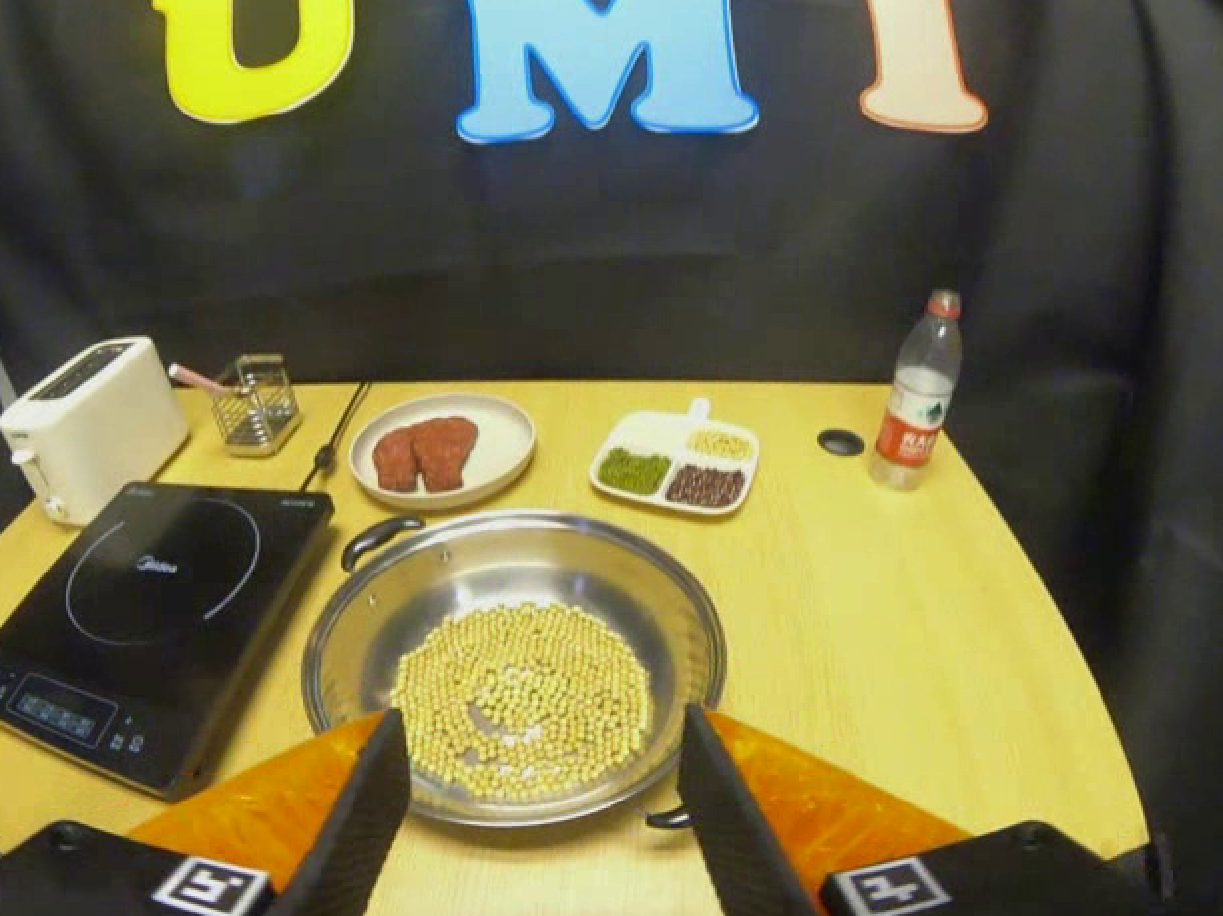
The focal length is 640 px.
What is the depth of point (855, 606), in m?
0.47
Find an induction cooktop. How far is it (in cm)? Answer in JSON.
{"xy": [114, 672], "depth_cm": 37.6}
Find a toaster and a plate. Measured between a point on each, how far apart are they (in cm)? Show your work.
Toaster: pixel (96, 427), depth ≈ 58.7 cm
Plate: pixel (504, 447), depth ≈ 69.8 cm
Gap across the image ≈ 45.8 cm
Depth gap = 69.8 − 58.7 = 11.1 cm
Distance = √(gap across the image² + depth gap²) = √(45.8² + 11.1²) = 47.1 cm
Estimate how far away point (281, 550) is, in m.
0.50
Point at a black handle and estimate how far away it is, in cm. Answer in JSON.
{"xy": [379, 532], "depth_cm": 48.0}
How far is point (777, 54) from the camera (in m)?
0.56
